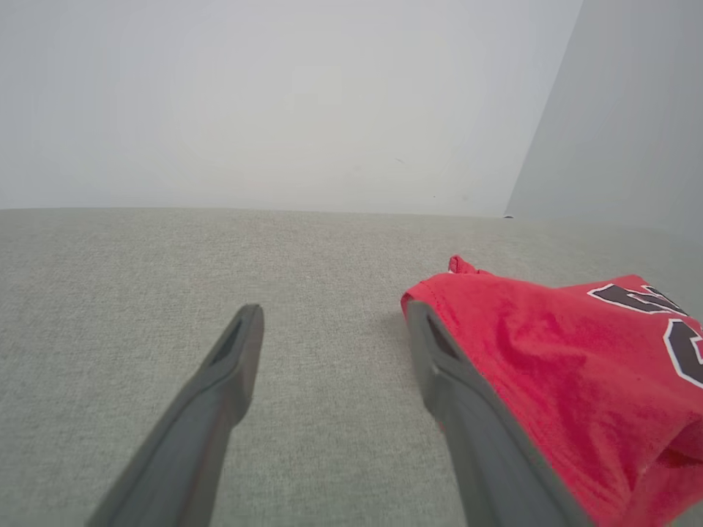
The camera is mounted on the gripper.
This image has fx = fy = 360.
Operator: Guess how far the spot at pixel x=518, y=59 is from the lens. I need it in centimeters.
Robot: 59.0 cm
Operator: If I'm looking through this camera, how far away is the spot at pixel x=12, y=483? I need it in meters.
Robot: 0.154 m
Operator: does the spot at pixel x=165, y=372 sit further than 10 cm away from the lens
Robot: yes
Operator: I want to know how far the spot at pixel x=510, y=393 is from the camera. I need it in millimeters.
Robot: 191 mm
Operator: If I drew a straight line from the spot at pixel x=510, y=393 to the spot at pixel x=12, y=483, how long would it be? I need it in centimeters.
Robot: 24.6 cm
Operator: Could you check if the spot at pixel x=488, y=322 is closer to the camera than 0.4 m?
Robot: yes
